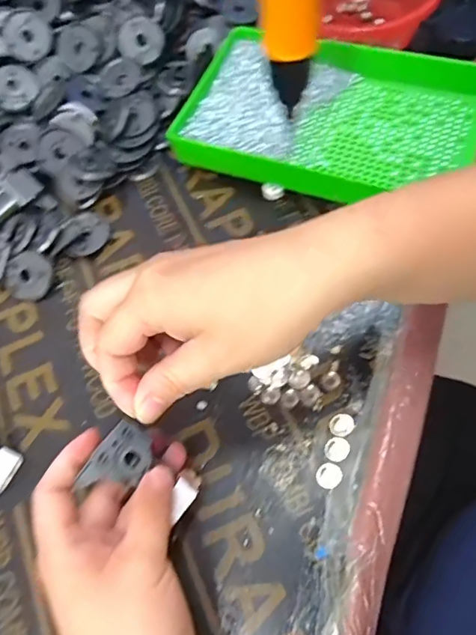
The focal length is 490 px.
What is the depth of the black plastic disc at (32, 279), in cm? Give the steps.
Opposite edges: (29, 250), (29, 301)
Real span ≈ 4.4 cm
Span in the image = 301 - 250 = 51 px
Depth = focal length · real span / span in the image = 490 · 4.4 / 51 = 42.3 cm
